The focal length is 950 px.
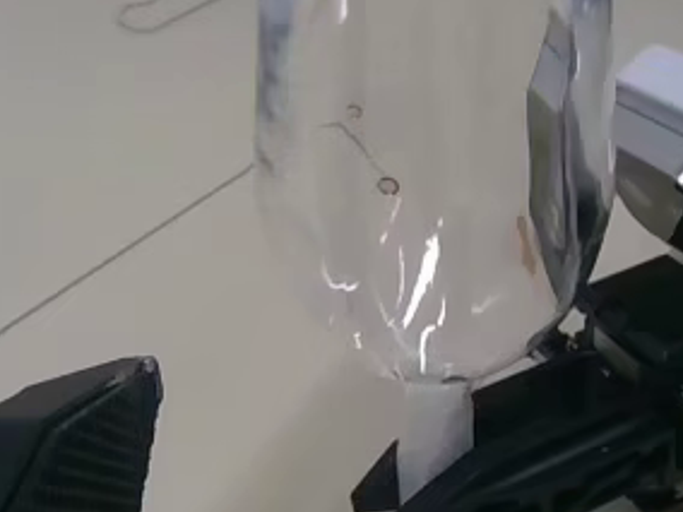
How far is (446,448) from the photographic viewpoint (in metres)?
0.215

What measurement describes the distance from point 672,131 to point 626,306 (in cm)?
5.1

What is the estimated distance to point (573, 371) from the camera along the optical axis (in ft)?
0.774

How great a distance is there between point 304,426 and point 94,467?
222 millimetres

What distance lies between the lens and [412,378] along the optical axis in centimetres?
17.4

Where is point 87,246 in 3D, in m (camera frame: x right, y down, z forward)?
(-0.104, -0.004, 0.401)

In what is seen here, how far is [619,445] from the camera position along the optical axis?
220 millimetres

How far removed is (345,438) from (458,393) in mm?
99

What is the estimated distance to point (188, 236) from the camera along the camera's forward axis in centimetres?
40.3

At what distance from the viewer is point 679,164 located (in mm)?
193

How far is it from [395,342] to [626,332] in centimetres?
8.1

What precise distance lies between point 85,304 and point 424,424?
0.643 ft

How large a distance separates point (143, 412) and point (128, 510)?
0.011 metres

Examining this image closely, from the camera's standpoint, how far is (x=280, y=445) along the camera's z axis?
0.970ft

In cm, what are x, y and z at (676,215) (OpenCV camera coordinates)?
(7.4, -0.9, 20.6)

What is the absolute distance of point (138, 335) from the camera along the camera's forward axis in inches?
13.78

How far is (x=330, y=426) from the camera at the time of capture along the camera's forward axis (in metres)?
0.301

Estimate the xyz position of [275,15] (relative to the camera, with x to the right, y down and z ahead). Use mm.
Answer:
(-10, -39, 156)
